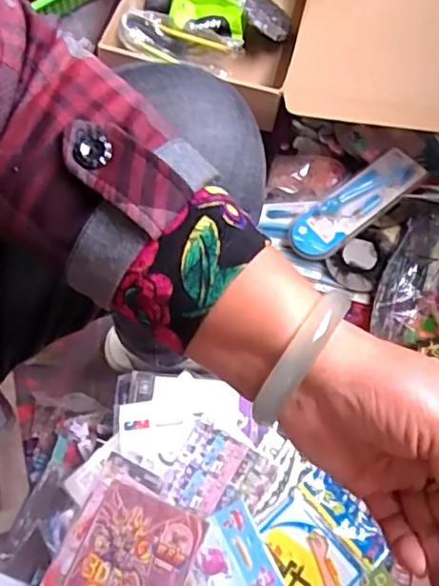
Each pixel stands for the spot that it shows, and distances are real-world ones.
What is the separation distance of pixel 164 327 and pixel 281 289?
63 mm

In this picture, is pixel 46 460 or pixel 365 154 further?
pixel 365 154

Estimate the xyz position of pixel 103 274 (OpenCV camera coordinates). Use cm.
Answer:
(-5.7, -1.0, 29.5)

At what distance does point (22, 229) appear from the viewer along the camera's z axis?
31.3 cm

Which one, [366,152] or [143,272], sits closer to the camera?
[143,272]

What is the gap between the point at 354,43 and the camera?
83.5 cm

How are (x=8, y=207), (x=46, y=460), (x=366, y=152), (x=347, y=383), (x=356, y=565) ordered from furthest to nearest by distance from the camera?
(x=366, y=152) → (x=46, y=460) → (x=356, y=565) → (x=8, y=207) → (x=347, y=383)

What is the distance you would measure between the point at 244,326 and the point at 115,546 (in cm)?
45.2

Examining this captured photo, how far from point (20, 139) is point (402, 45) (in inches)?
26.45

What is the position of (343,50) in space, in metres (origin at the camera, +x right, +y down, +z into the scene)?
(0.180, -0.354, 0.837)

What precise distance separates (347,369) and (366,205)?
571 millimetres

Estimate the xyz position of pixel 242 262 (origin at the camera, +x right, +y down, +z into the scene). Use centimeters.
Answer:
(1.1, -1.5, 28.1)

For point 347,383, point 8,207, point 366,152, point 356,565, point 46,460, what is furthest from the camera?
point 366,152

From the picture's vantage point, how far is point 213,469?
0.66 metres

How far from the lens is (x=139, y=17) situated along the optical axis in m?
0.90

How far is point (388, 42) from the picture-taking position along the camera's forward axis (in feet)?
2.65

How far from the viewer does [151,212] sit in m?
0.28

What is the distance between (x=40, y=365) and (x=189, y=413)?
241mm

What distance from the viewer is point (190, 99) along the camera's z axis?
14.00 inches

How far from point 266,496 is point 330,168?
45.2 centimetres

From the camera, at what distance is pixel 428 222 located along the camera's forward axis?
77.4cm

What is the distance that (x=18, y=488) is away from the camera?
72.0cm
